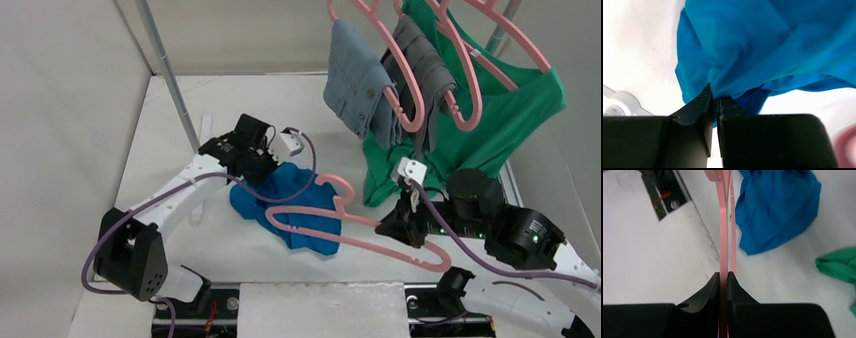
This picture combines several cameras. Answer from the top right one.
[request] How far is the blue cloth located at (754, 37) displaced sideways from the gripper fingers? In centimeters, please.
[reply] 4.7cm right
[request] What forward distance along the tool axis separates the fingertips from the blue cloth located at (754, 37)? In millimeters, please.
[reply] 79mm
